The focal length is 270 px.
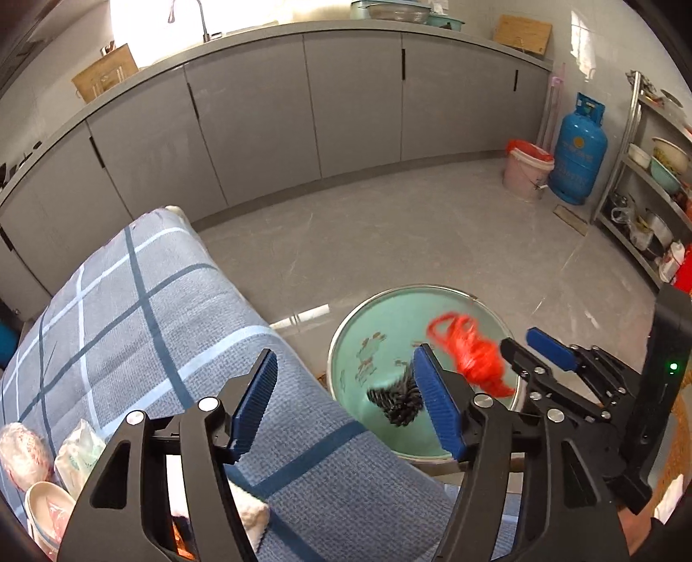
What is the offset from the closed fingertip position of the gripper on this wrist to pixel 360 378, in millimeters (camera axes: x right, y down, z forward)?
(27, 111, 263)

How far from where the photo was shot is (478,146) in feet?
4.15

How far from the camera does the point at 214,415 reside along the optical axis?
0.224ft

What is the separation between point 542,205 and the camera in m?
1.08

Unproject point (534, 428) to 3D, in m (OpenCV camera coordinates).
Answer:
(0.063, 0.047, 0.061)

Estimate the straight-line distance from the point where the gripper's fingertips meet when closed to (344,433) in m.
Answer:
0.06

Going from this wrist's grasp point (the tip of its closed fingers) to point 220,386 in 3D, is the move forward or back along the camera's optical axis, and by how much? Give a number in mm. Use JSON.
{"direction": "forward", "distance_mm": 31}

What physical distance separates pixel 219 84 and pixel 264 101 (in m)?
0.18

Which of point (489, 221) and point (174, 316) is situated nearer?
point (174, 316)

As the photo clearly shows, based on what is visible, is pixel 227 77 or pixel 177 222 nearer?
pixel 177 222

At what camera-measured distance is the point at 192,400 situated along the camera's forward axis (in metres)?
0.15

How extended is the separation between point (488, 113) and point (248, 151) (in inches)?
49.77

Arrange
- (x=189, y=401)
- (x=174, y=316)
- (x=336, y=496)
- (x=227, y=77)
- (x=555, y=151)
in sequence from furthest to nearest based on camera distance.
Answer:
(x=555, y=151) → (x=227, y=77) → (x=174, y=316) → (x=189, y=401) → (x=336, y=496)

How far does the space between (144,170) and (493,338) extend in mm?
1163

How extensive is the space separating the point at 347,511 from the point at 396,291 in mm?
259

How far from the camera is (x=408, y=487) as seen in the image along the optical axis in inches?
4.56

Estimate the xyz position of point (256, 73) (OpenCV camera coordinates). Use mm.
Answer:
(-300, -727, 678)

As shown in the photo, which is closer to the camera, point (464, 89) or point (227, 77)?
point (227, 77)

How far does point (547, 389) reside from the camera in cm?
11.5

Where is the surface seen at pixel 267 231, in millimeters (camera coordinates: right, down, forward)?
(-301, -209, 1035)

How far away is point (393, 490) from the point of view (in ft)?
0.38

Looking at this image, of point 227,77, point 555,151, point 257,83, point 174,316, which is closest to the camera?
point 174,316

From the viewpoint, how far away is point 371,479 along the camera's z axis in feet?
0.39

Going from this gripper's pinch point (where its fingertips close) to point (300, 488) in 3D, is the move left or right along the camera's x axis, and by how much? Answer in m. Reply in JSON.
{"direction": "left", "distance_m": 0.024}

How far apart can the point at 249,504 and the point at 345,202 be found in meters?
1.12

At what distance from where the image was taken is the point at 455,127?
1120 mm

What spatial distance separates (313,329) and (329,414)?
23.81 inches
